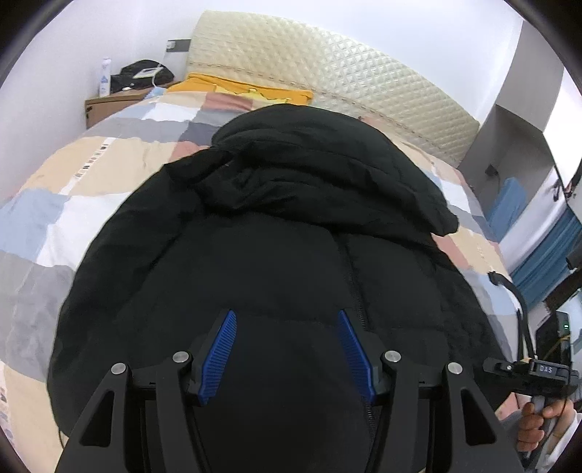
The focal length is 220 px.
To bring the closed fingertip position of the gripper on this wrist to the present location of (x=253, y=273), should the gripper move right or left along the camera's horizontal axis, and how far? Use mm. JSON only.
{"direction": "left", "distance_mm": 31}

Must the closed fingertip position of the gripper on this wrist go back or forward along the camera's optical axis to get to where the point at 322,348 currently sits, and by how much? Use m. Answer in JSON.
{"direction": "forward", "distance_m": 0.034}

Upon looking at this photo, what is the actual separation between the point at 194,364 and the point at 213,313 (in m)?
0.090

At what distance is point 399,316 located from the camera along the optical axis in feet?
0.717

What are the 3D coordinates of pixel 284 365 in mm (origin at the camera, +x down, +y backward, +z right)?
(80, -144, -3)

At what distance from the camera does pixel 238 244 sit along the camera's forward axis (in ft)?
0.742

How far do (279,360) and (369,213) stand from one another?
24.2 cm

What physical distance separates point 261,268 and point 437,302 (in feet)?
0.838

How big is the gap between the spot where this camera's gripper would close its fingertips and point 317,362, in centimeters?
5.8

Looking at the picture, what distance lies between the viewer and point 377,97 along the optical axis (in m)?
0.896

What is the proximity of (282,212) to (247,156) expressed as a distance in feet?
0.280

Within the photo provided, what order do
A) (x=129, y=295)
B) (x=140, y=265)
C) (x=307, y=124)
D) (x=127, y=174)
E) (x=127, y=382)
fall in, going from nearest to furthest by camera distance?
(x=127, y=382) → (x=129, y=295) → (x=140, y=265) → (x=307, y=124) → (x=127, y=174)

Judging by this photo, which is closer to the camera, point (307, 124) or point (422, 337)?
point (422, 337)

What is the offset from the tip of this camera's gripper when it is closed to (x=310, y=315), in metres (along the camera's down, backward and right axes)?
(0.019, -0.055, 0.019)

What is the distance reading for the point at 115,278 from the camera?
0.469ft

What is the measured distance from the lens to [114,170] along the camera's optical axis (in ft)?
1.026

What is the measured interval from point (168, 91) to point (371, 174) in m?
0.891

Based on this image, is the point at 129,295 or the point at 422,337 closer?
the point at 129,295

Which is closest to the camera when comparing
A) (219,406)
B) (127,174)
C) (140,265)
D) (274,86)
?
(219,406)

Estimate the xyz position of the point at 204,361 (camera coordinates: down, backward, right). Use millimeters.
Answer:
(41, -74, -32)

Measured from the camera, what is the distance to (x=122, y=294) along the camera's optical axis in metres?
0.141

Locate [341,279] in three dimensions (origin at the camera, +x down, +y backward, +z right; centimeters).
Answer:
(2.9, -23.1, 5.6)

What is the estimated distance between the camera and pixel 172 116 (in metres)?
0.532

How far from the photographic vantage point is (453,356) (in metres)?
0.200

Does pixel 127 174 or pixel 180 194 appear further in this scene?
pixel 127 174

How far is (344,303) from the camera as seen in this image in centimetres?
20.6

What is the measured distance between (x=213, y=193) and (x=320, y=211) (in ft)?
0.452
